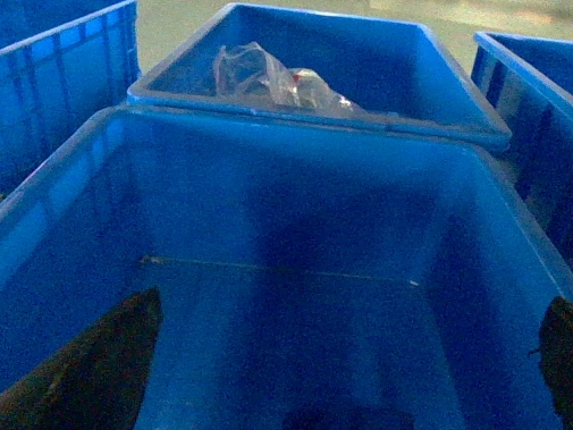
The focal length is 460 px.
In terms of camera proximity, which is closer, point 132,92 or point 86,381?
point 86,381

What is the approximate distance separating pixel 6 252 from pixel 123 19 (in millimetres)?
625

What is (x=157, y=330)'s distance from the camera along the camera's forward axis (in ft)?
0.342

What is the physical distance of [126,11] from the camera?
768mm

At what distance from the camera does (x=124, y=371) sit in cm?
8.8

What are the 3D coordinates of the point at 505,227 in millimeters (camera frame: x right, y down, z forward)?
(147, 8, 299)

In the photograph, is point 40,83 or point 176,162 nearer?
point 176,162

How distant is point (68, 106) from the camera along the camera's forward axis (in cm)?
62.2

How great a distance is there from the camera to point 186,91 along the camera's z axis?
0.518m

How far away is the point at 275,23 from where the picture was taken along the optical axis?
0.781 meters

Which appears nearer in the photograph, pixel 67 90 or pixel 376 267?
pixel 376 267

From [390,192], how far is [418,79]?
1.237 ft

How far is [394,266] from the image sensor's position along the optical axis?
444 mm

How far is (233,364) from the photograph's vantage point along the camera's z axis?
1.225ft

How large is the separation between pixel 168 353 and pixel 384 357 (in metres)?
0.178

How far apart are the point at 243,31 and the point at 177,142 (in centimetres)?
46.4

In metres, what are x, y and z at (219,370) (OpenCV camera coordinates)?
(-0.053, 0.124, 0.369)

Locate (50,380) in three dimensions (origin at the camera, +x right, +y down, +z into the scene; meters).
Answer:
(-0.036, 0.025, 0.072)

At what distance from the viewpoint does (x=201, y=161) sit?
0.406 m

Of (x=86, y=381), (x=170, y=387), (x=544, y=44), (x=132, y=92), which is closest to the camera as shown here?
(x=86, y=381)

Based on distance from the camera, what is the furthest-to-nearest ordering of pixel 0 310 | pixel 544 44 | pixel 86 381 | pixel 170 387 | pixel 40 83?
1. pixel 544 44
2. pixel 40 83
3. pixel 170 387
4. pixel 0 310
5. pixel 86 381

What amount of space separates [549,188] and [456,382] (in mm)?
269

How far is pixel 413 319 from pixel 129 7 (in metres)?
0.682
